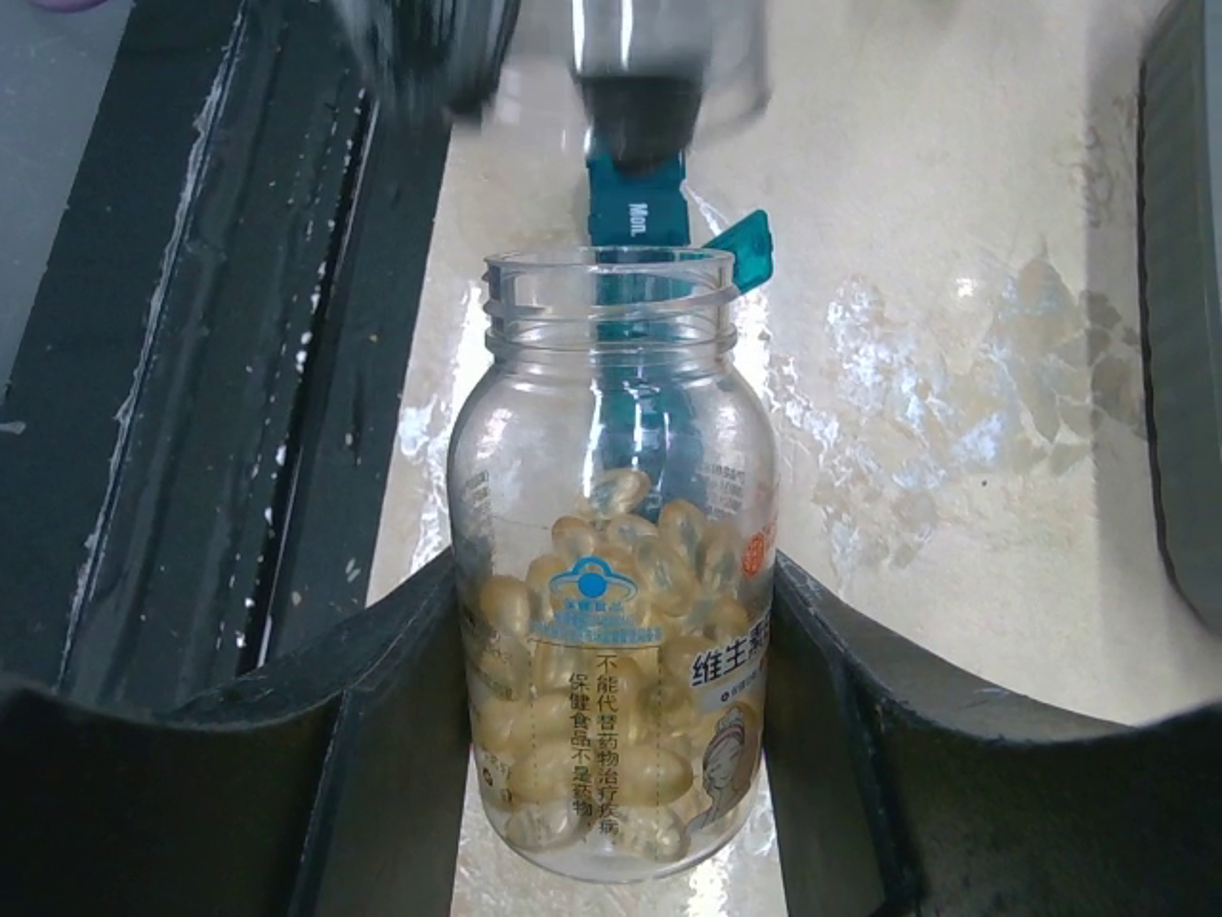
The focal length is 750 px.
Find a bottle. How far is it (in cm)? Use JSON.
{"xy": [613, 476], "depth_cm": 9.7}
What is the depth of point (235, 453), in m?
0.292
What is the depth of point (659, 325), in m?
0.094
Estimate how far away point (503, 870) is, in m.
0.264
